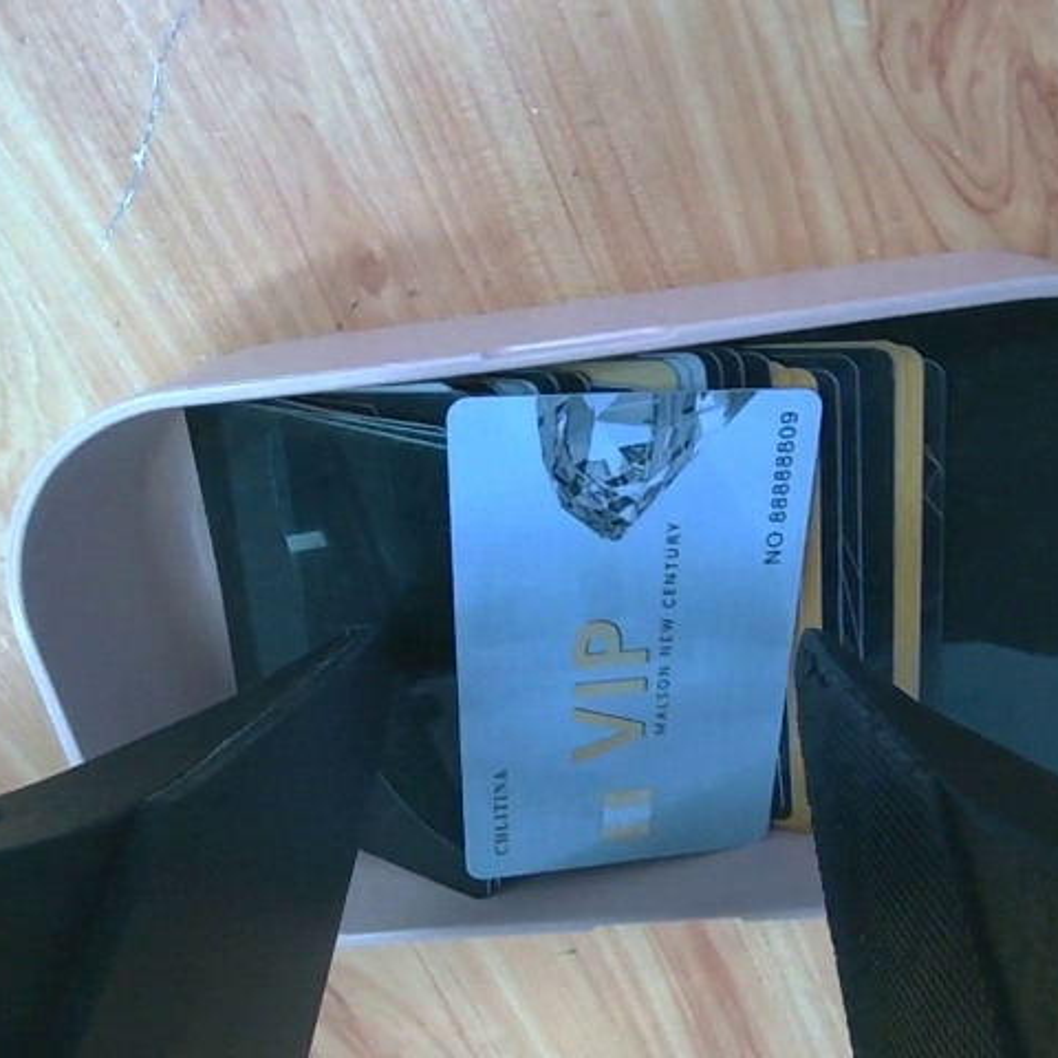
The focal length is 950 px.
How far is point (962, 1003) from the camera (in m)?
0.073
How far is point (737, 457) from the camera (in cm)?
14.0
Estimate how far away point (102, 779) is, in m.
0.086
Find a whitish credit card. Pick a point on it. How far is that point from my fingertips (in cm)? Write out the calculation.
Where the fingertips would meet: pixel (581, 648), depth ≈ 14.9 cm
Whitish credit card: pixel (631, 494), depth ≈ 13.9 cm
Ahead = object depth - fingertip depth = 13.9 - 14.9 = -1.0 cm
Right of the fingertips ≈ 0.8 cm
Down from the fingertips ≈ -2.4 cm
Total distance = sqrt(ahead^2 + right^2 + down^2) = sqrt((-1.0)^2 + 0.8^2 + (-2.4)^2) = 2.7 cm
